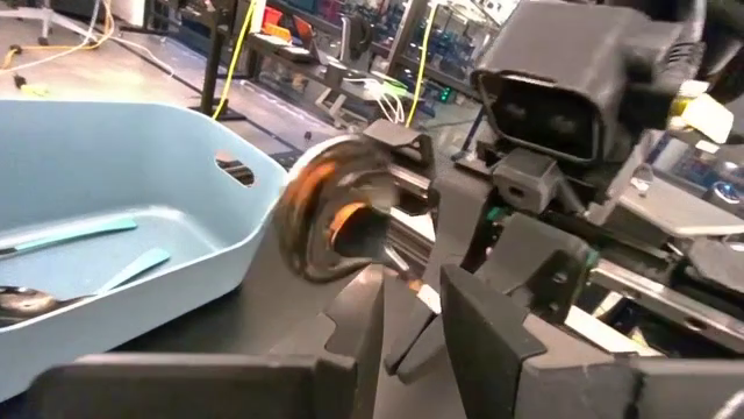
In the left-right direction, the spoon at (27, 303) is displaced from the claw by 9.8 inches to the left.
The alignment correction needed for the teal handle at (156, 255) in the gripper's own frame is 8.7 inches to the left and 4.1 inches down.
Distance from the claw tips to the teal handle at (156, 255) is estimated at 13.1 inches.
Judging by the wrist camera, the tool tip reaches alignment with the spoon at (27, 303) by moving down.
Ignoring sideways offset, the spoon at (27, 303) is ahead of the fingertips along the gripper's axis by 4.8 inches.
